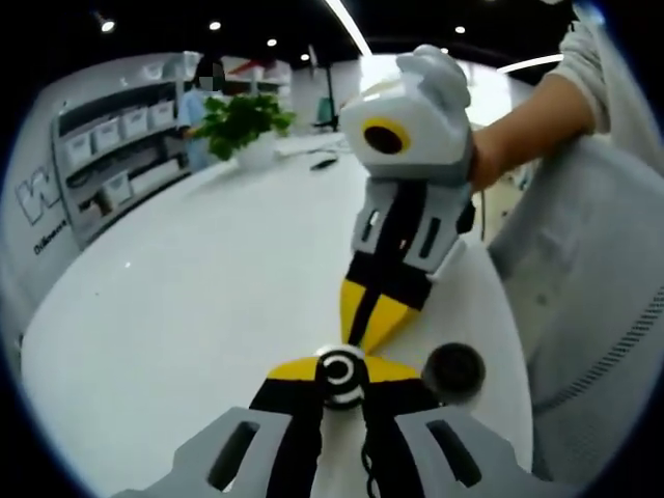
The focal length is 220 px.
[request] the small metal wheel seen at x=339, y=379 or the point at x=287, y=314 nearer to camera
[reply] the small metal wheel seen at x=339, y=379
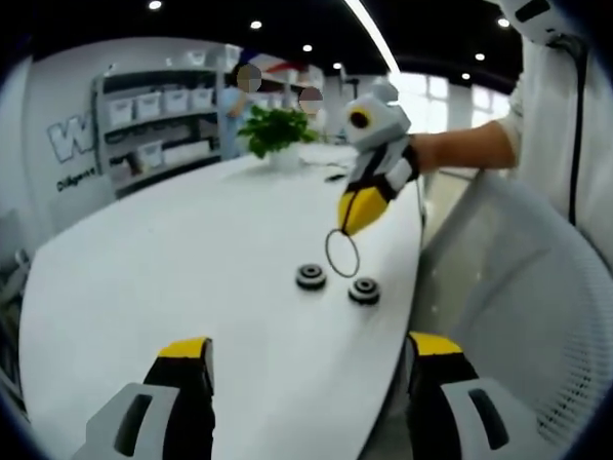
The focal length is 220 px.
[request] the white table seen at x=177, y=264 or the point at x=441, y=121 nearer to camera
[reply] the white table seen at x=177, y=264
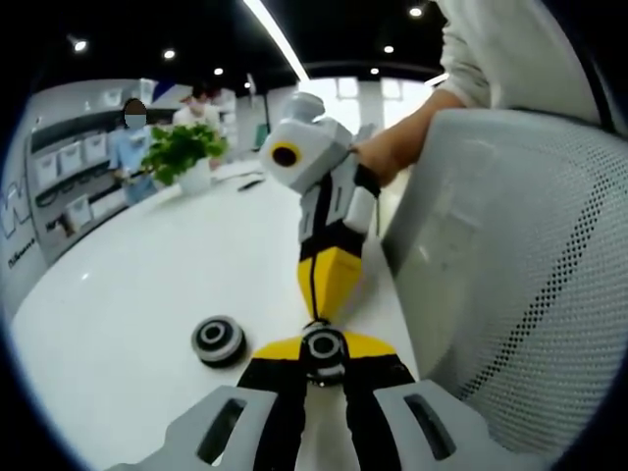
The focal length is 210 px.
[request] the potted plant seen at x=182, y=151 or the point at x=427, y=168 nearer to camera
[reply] the point at x=427, y=168
